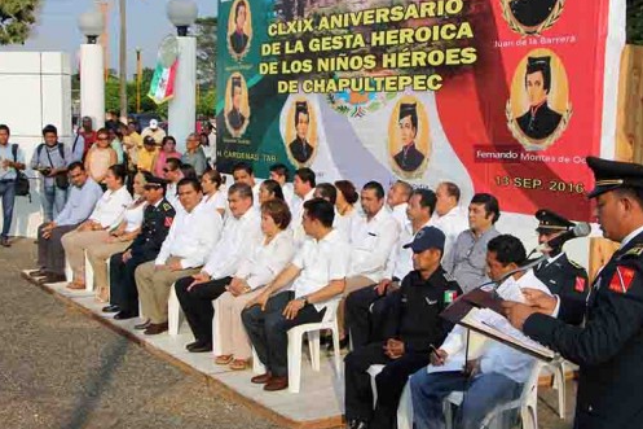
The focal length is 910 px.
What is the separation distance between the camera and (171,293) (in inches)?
296

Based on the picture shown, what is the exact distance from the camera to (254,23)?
10772mm

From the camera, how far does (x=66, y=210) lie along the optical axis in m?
10.1

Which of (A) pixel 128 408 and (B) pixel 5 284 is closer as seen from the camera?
(A) pixel 128 408

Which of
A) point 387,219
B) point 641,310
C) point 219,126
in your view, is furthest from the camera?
point 219,126

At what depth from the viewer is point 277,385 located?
236 inches

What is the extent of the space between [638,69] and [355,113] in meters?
3.29

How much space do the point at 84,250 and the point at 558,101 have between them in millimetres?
5033

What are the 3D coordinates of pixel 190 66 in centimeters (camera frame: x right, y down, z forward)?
(-181, -204, 1272)

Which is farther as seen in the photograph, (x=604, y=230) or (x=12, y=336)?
(x=12, y=336)

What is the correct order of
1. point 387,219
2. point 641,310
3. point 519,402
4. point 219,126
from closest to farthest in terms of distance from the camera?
point 641,310 → point 519,402 → point 387,219 → point 219,126

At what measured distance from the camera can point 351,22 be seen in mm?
9190

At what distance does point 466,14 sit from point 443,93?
72 cm

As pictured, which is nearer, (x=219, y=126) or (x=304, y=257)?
(x=304, y=257)

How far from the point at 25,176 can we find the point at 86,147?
957 millimetres

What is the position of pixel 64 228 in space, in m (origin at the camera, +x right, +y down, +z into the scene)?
(-2.78, 0.15, 9.98)

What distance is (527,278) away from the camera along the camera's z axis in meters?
4.66

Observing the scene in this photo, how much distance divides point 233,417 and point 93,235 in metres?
4.37

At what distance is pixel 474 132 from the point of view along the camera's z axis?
7741mm

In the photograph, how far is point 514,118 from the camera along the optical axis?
7321 millimetres

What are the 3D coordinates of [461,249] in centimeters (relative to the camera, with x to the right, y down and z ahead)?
(97, 24, 632)

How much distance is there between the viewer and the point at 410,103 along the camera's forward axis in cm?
848

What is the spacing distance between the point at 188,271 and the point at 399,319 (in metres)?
2.85
